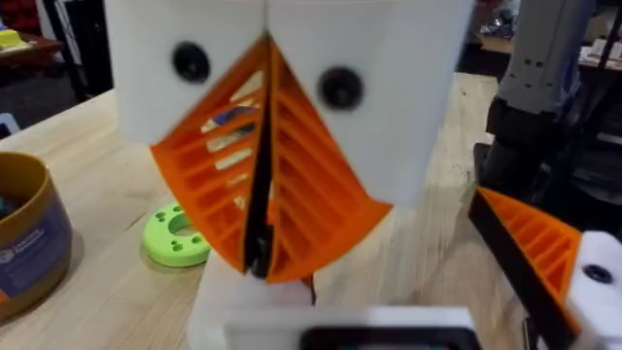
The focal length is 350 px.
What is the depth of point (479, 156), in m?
0.54
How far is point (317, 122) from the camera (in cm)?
10.6
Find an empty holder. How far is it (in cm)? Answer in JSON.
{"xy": [238, 297], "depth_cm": 13.8}
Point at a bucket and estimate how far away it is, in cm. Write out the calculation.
Location: (35, 233)
Opposite edges: (36, 157), (36, 302)
Apparent span = 302 − 157 = 145 px
Actual span ≈ 13.1 cm
Depth = focal length × actual span / apparent span = 350 × 13.1 / 145 = 31.6 cm
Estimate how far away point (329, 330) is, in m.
0.10
